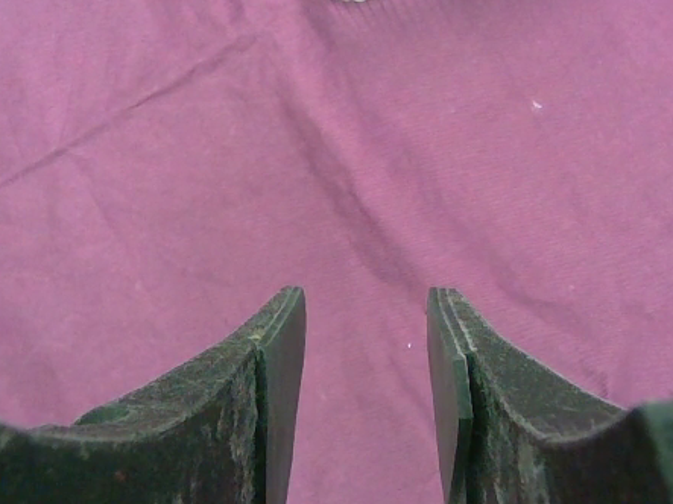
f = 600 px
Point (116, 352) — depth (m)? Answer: about 0.301 metres
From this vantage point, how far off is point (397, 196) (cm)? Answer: about 28.6 centimetres
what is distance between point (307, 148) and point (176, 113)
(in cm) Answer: about 6.6 centimetres
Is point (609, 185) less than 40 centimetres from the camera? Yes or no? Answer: yes
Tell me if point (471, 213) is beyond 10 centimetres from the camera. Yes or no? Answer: yes
